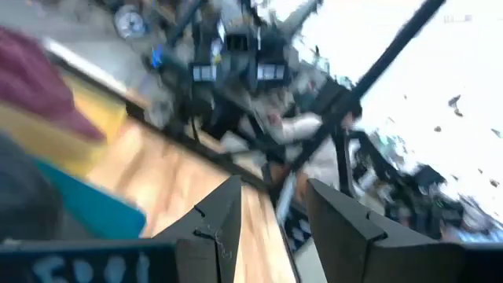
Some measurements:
Question: Which direction and how far sideways to align the fingertips with the yellow bin seen at (56, 145)?
Answer: left 11.6 inches

Question: What vertical offset, in the gripper frame, lies between the blue bin seen at (114, 220) and the gripper's approach axis?
Answer: down 5.8 inches

Question: How much distance separates the camera from the yellow bin seen at (56, 145)?
Answer: 14.3 inches

Question: Exercise: find the lateral displacement from the fingertips to the blue bin seen at (114, 220).
Answer: left 7.4 inches

Question: How far in front of the end effector tip, along its axis, is the blue bin seen at (114, 220)?
Answer: 6.8 inches

